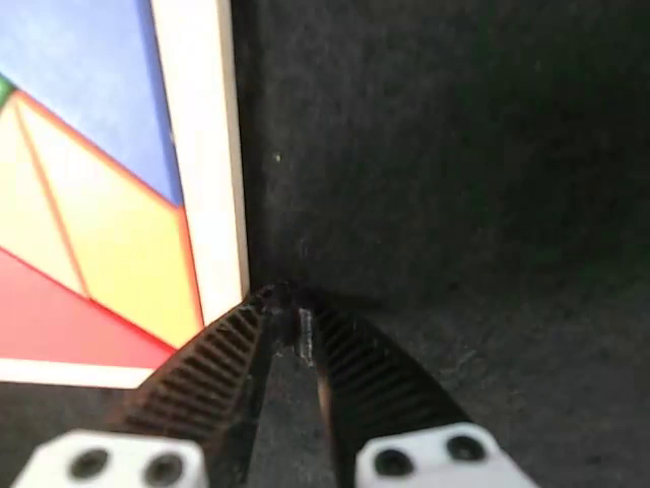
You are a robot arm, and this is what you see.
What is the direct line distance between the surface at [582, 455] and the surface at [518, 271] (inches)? About 3.6 in.
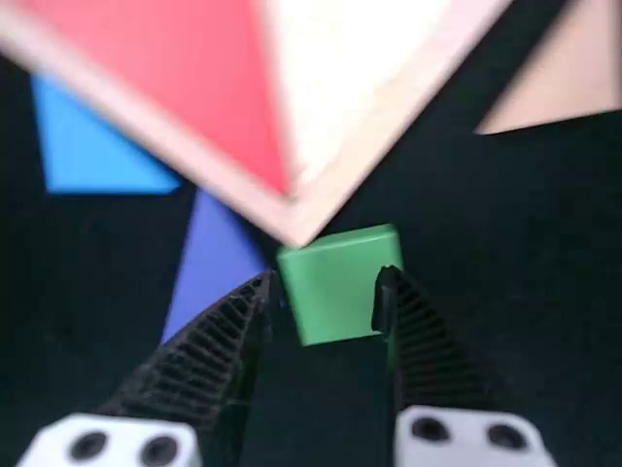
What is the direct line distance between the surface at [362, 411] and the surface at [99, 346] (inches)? About 4.0 in.
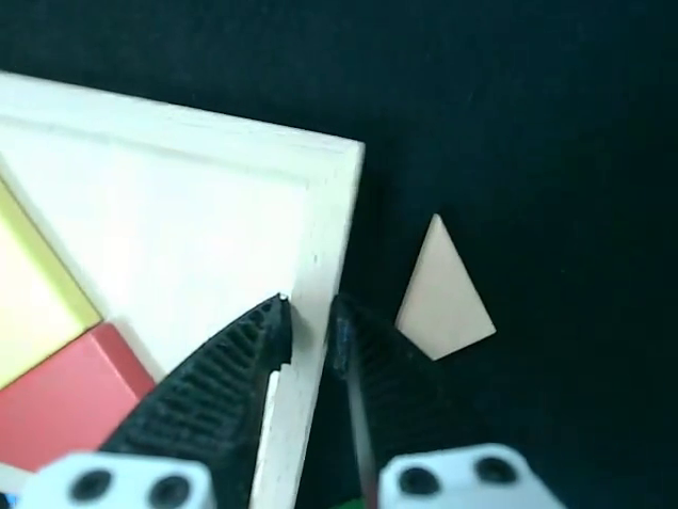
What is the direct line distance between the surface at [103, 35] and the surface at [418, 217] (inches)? About 3.9 in.
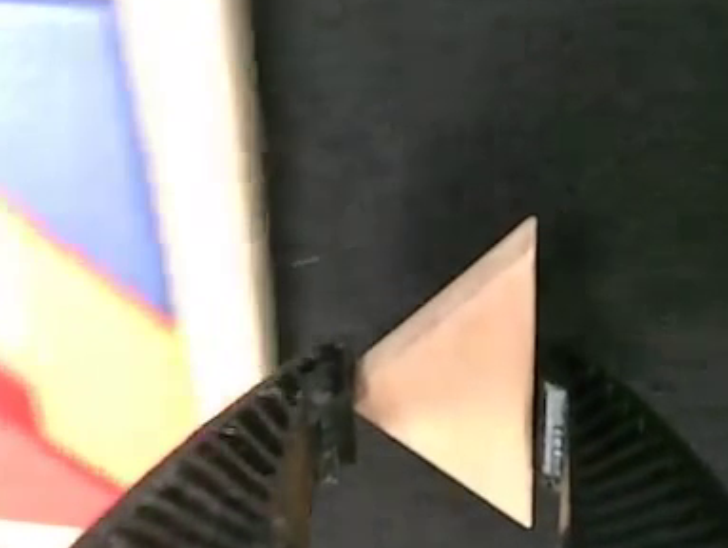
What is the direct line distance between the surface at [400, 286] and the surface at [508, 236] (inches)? About 0.8 in.
